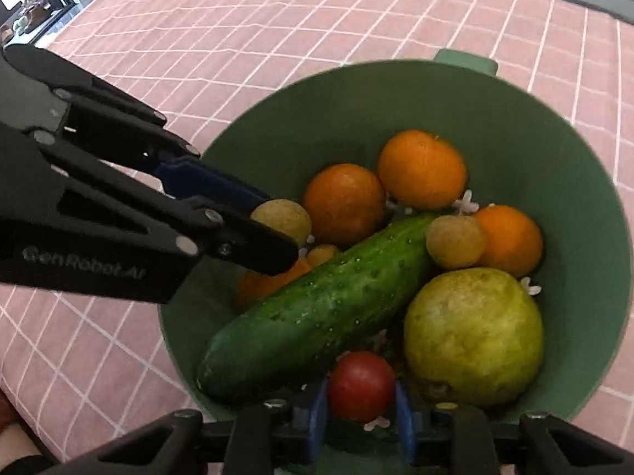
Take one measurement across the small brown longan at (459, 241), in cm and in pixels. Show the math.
Physical span ~ 2.6 cm
Edge pixels: (426, 245), (486, 239)
Apparent span = sqrt((486 - 426)**2 + (245 - 239)**2) = 60 px
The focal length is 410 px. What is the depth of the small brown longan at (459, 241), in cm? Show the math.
Depth = focal length * physical span / apparent span = 410 * 2.6 / 60 = 17.8 cm
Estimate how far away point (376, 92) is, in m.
0.20
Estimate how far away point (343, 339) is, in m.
0.16
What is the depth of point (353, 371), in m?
0.14
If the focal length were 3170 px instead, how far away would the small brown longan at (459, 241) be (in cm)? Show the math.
Depth = focal length * physical span / apparent span = 3170 * 2.6 / 60 = 137.4 cm
